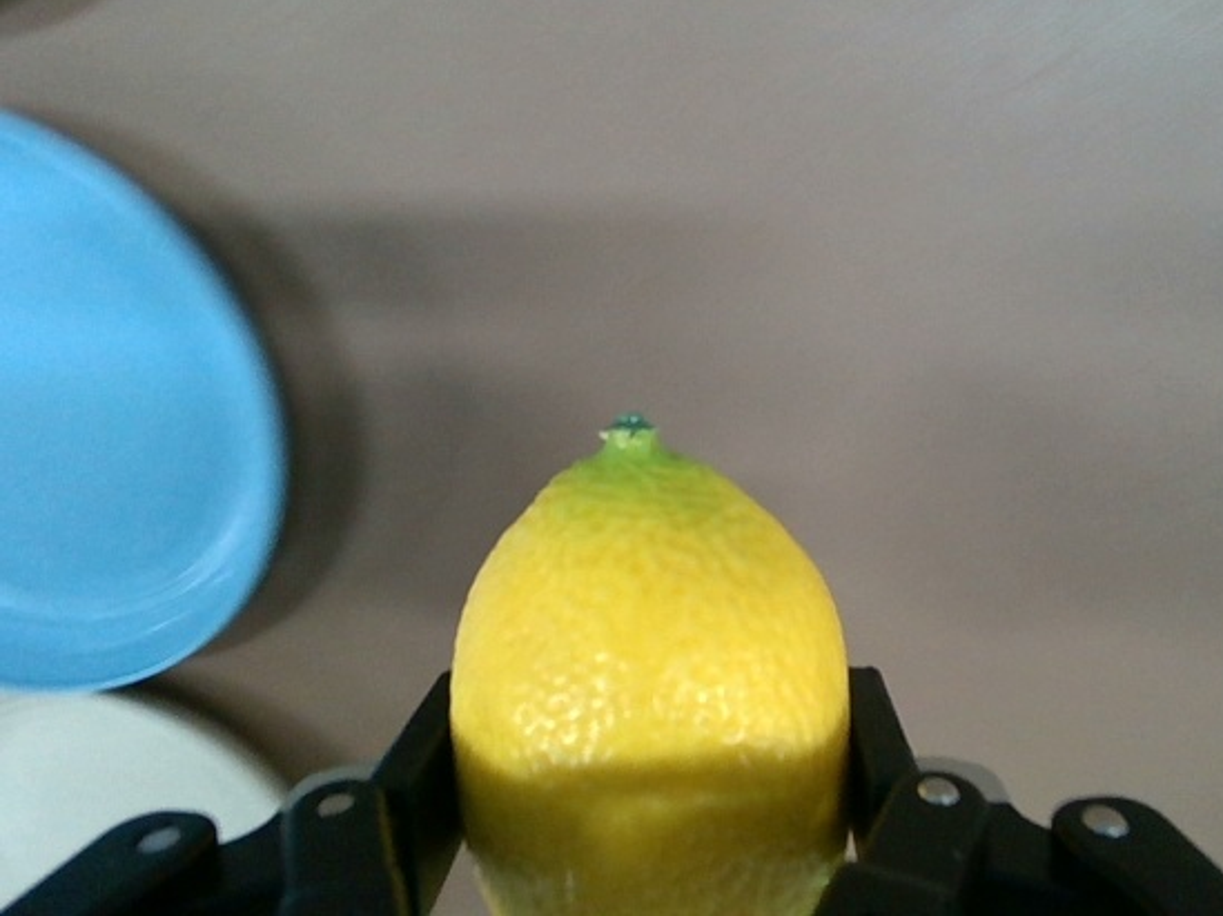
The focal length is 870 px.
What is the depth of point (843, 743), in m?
0.126
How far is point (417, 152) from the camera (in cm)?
25.6
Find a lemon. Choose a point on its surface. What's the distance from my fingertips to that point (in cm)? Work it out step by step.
Where the fingertips would meet: pixel (661, 698), depth ≈ 16.4 cm
Lemon: pixel (651, 665), depth ≈ 11.0 cm
Forward = object depth - fingertip depth = 11.0 - 16.4 = -5.4 cm
Right of the fingertips ≈ 0.2 cm
Down from the fingertips ≈ -2.4 cm
Distance = sqrt(forward^2 + right^2 + down^2) = sqrt((-5.4)^2 + 0.2^2 + (-2.4)^2) = 5.9 cm
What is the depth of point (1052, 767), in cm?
31.2
